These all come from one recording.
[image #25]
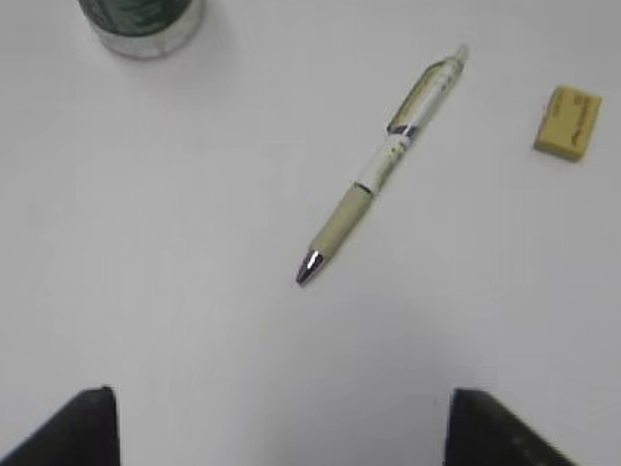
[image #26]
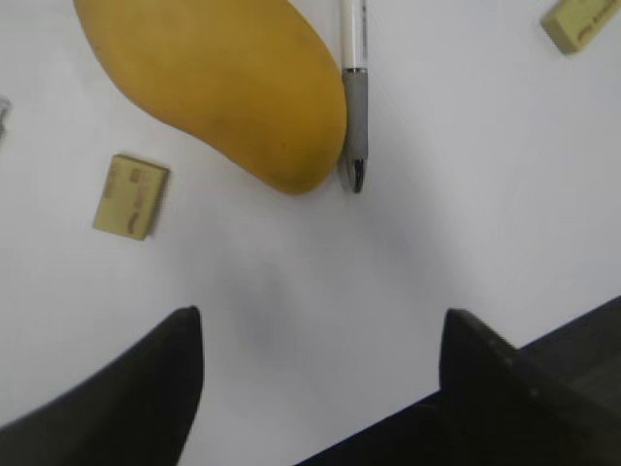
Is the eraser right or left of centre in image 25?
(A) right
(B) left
A

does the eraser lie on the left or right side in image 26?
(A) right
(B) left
B

